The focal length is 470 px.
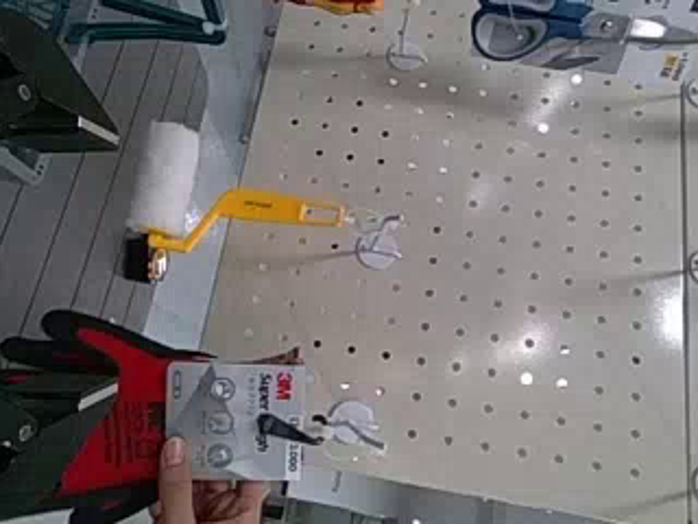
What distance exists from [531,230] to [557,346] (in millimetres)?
101

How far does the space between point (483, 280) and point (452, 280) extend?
2.6 centimetres

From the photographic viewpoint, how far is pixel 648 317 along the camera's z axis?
40.4 cm

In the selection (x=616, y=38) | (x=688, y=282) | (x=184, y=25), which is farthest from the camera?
(x=688, y=282)

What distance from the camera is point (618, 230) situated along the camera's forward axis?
1.392 ft

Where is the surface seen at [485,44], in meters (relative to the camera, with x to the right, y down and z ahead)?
(0.113, -0.181, 0.398)

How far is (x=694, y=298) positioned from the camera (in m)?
0.409

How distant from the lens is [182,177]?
0.341 m

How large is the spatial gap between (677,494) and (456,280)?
22.9 centimetres

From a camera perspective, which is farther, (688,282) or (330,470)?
(688,282)

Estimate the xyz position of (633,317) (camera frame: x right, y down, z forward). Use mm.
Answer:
(237, 47, 404)

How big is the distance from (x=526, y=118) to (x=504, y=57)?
72mm

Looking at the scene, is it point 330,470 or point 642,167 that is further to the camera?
point 642,167

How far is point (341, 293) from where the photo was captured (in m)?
0.406

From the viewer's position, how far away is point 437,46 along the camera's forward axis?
473 millimetres

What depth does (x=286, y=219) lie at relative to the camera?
0.350m

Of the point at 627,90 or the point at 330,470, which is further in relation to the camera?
the point at 627,90

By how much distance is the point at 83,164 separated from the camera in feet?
1.710

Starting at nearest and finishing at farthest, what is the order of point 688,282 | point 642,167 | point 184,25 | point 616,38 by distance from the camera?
point 184,25 < point 616,38 < point 688,282 < point 642,167

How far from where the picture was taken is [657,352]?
0.396 metres

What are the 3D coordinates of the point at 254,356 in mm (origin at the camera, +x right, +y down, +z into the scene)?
(-80, 80, 390)

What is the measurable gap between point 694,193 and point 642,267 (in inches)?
3.51

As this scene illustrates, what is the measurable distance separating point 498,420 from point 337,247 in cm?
19.4
